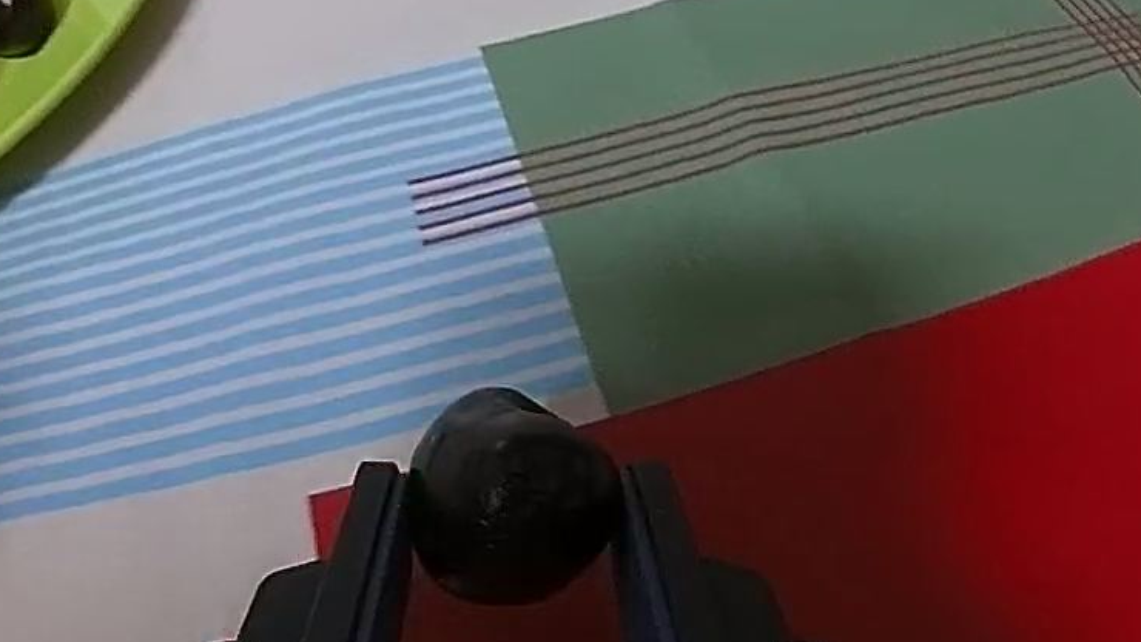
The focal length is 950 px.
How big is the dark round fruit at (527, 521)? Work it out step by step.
Physical span ≈ 2.5 cm
Edge pixels: (419, 440), (588, 567)
Span in pixels = sqrt((588 - 419)^2 + (567 - 440)^2) = 211 px
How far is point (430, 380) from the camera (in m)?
0.17
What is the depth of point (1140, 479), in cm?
14.1
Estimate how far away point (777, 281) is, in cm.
18.0
